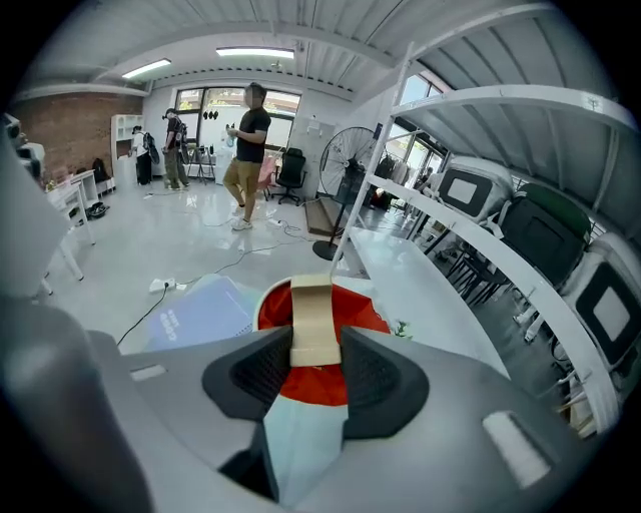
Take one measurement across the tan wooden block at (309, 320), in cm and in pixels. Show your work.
Actual size ≈ 2.8 cm
Opposite edges: (292, 320), (333, 320)
Apparent size = 333 − 292 = 41 px
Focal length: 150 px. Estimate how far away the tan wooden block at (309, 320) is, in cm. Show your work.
Depth = focal length × actual size ÷ apparent size = 150 × 2.8 ÷ 41 = 10.2 cm
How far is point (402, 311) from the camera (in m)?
0.52
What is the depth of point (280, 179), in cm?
295.7
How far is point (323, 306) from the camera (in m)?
0.10
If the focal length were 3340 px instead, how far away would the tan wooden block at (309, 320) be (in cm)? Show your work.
Depth = focal length × actual size ÷ apparent size = 3340 × 2.8 ÷ 41 = 228.1 cm
